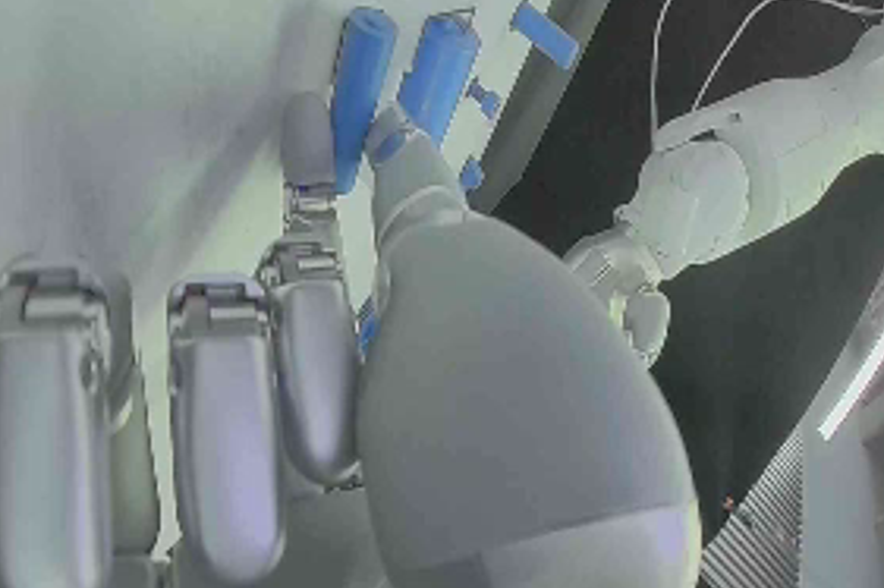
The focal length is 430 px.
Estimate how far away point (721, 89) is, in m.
0.587
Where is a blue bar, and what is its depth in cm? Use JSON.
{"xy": [445, 55], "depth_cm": 15.0}
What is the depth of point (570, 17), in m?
0.432
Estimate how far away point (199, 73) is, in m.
0.101
